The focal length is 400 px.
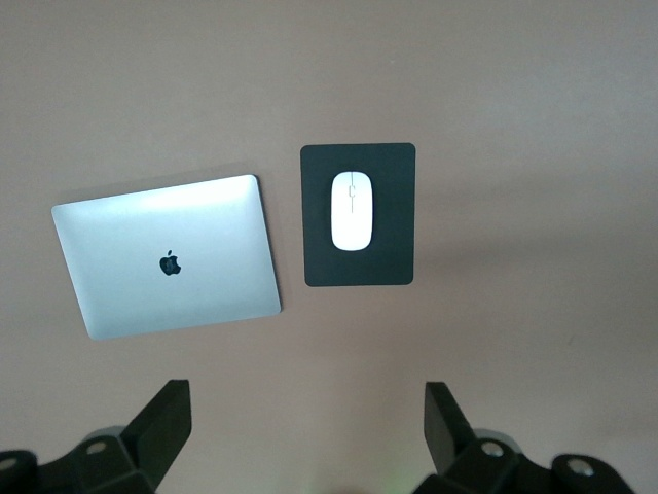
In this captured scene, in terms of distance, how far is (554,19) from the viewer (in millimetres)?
536

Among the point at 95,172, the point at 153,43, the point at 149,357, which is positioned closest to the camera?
the point at 153,43

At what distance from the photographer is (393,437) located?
66.7 cm

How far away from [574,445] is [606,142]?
49.9 cm

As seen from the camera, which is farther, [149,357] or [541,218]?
[149,357]

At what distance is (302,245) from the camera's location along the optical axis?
59.7 centimetres

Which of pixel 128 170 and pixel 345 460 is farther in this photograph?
pixel 345 460

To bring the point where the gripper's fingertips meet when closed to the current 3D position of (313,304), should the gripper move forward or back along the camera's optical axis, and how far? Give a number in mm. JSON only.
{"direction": "forward", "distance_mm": 452}

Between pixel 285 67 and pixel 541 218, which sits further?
pixel 541 218

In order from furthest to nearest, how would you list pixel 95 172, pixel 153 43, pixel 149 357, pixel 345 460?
pixel 345 460 → pixel 149 357 → pixel 95 172 → pixel 153 43

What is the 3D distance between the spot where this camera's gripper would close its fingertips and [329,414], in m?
0.534

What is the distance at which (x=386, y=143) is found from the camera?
56.7 cm

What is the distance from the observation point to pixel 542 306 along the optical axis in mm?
621

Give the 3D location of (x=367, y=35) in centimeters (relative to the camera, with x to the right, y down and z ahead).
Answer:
(4.8, -29.3, 53.8)

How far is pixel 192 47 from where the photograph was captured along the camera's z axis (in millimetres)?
539

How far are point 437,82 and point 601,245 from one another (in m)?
0.351

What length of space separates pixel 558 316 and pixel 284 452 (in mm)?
501

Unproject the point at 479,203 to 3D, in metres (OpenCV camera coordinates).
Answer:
(0.217, -0.071, 0.586)

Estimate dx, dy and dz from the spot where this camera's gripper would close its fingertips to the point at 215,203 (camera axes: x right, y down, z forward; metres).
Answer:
(-0.158, -0.132, 0.411)

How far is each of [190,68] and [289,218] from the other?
24.6cm

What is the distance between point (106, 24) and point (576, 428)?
37.29 inches

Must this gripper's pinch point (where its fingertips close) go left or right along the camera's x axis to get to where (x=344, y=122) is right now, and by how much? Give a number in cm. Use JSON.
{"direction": "right", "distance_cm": 2.8}

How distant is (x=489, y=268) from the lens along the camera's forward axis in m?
0.607

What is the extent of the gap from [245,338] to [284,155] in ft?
0.941

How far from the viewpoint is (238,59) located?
1.779 ft

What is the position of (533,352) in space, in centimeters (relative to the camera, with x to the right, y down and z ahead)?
(32.3, 16.3, 63.7)

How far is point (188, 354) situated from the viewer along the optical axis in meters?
0.631
